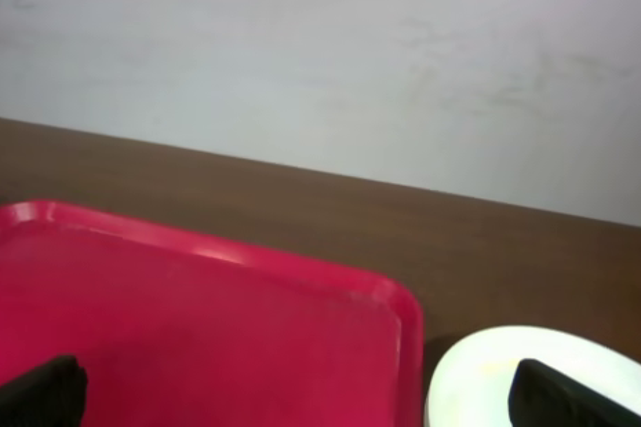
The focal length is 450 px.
Operator: How much farther forward along the gripper's axis is the red tray seen at <246, 343> than the fingertips?
Robot: ~0.188 m
Operator: gripper has to go right for the red tray seen at <246, 343>?
Robot: no
